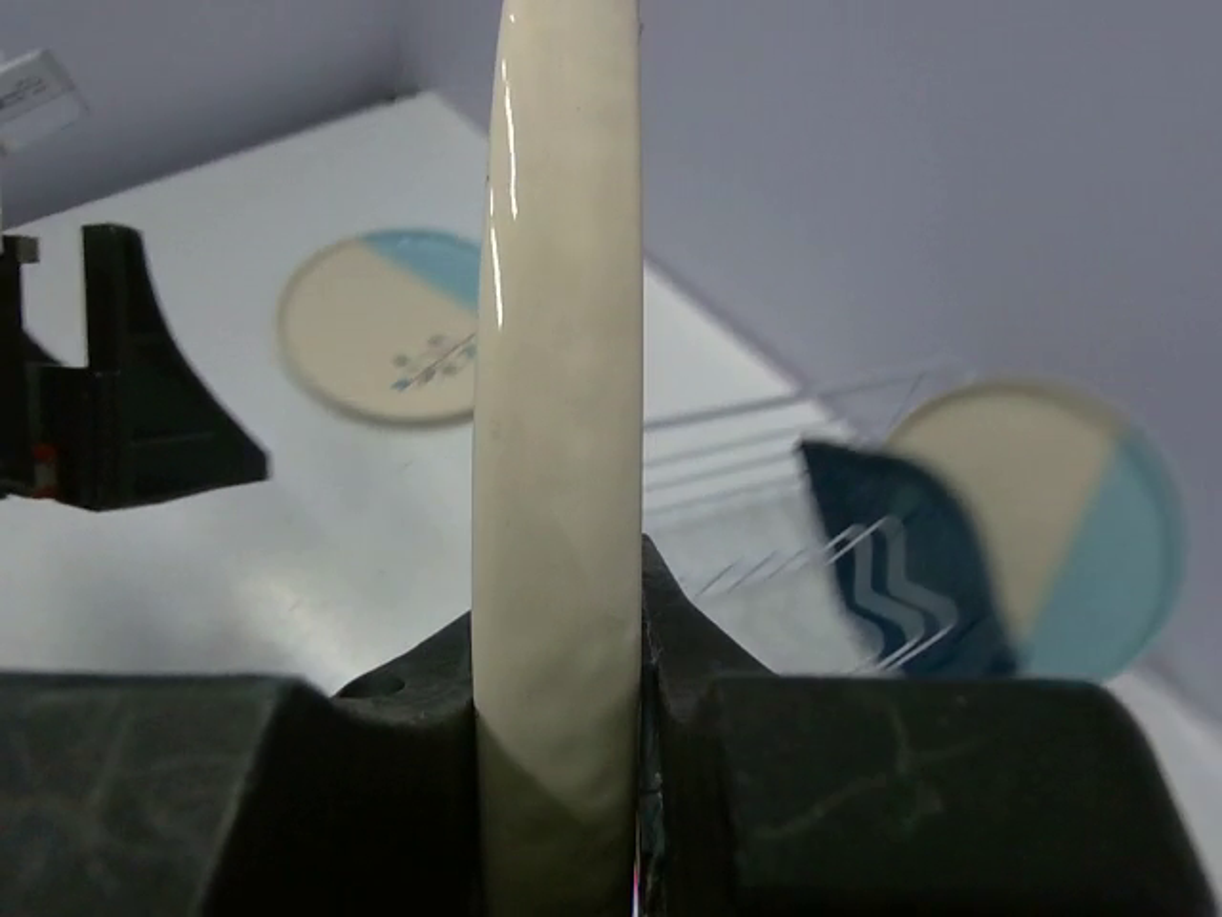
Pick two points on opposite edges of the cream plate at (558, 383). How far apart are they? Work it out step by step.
True size: about 1.6 cm
Edges: (474, 457), (640, 459)
Apparent size = sqrt((640 - 474)^2 + (459 - 457)^2) = 166 px
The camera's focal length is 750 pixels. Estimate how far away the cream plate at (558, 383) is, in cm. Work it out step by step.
Distance from the camera = focal length * true size / apparent size = 750 * 1.6 / 166 = 7.2 cm
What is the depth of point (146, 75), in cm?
63.8
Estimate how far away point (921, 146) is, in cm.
48.6
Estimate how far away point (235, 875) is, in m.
0.032
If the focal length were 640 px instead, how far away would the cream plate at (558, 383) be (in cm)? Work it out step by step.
Distance from the camera = focal length * true size / apparent size = 640 * 1.6 / 166 = 6.2 cm
